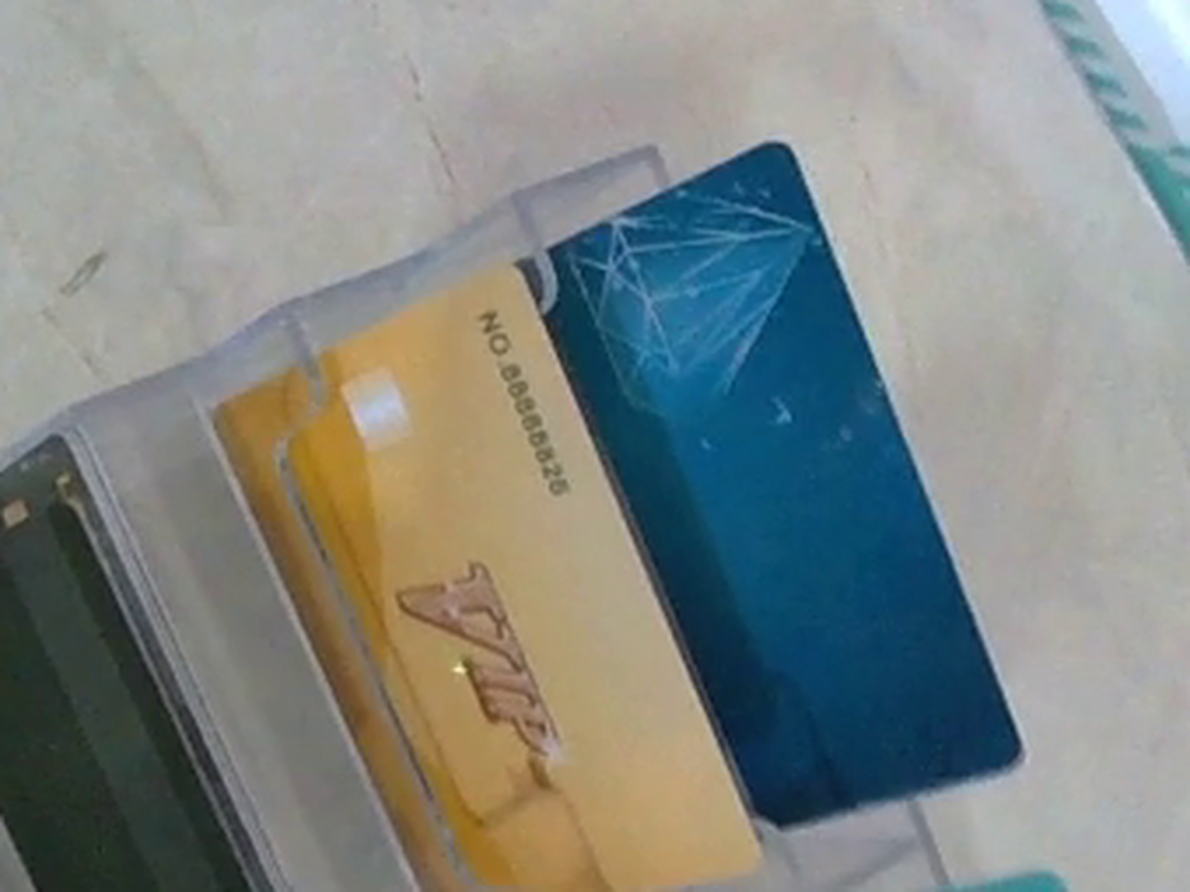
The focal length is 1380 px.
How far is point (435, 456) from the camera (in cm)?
18.4
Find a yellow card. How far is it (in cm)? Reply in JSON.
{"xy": [435, 508], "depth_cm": 18.6}
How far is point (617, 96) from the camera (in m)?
0.297
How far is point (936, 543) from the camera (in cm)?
17.2
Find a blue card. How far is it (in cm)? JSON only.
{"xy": [708, 341], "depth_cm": 17.6}
